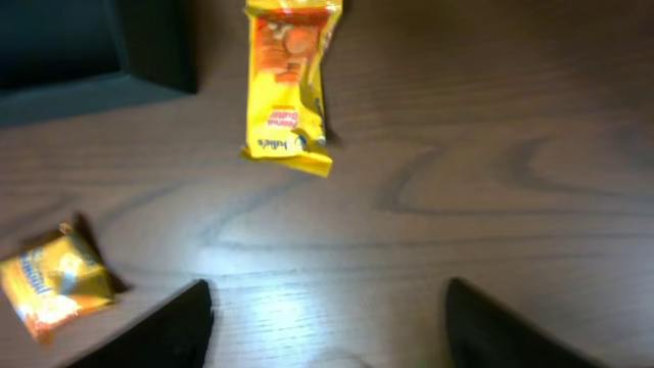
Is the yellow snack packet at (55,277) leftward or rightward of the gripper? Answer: left
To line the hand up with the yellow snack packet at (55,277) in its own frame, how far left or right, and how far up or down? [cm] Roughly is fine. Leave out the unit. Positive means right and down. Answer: -19, 9
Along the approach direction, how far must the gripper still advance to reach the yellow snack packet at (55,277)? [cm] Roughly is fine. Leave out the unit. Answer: 11
